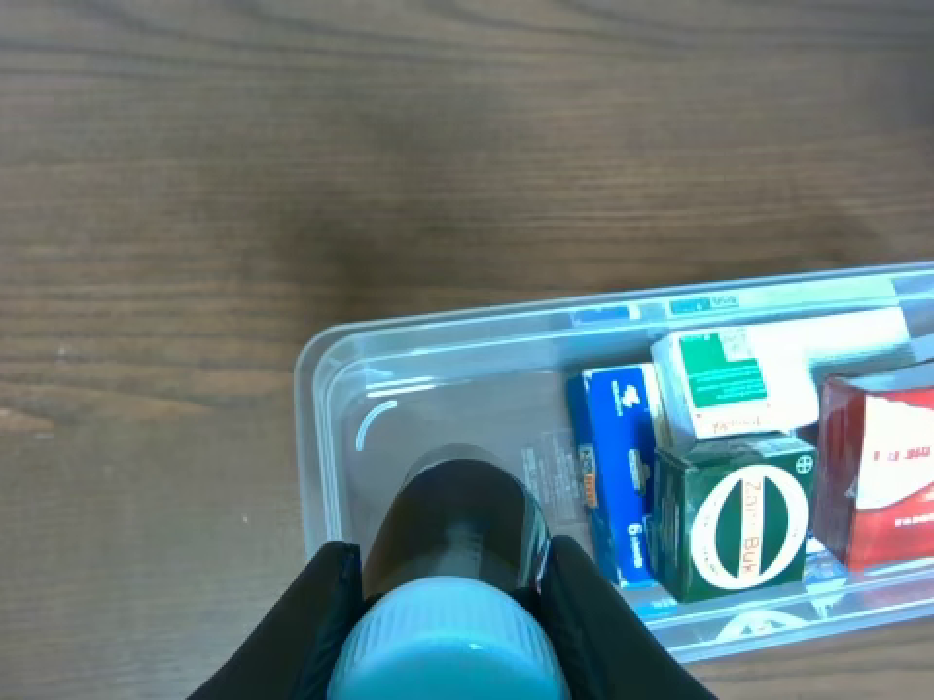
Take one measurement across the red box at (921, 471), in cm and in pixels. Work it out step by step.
Actual size ≈ 8.8 cm
Endpoints: (915, 559), (929, 359)
Apparent size = √((929 - 915)² + (559 - 359)²) = 200 px
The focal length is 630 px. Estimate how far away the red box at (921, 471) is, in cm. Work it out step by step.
Distance from the camera = focal length · actual size / apparent size = 630 · 8.8 / 200 = 27.7 cm
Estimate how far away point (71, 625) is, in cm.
28.4
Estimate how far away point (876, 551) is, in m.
0.27
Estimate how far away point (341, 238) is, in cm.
34.1
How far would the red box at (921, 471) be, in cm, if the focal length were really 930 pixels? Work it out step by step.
Distance from the camera = focal length · actual size / apparent size = 930 · 8.8 / 200 = 40.9 cm
